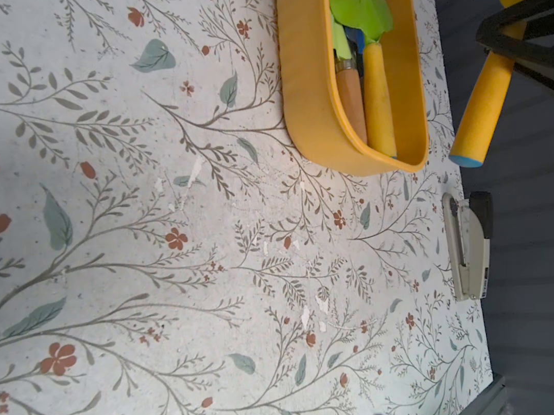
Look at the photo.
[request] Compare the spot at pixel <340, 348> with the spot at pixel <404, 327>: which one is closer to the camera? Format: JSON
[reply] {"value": "spot at pixel <340, 348>"}
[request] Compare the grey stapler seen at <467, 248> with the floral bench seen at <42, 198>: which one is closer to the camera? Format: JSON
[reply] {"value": "floral bench"}
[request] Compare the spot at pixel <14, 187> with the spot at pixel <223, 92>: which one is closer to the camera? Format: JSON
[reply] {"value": "spot at pixel <14, 187>"}
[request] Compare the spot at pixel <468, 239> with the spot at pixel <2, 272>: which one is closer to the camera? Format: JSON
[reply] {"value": "spot at pixel <2, 272>"}
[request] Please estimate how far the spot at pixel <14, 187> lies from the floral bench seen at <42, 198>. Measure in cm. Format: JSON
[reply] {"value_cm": 1.2}
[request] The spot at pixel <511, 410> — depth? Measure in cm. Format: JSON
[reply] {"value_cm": 58.2}
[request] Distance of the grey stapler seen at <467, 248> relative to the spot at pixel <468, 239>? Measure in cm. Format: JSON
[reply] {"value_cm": 1.1}
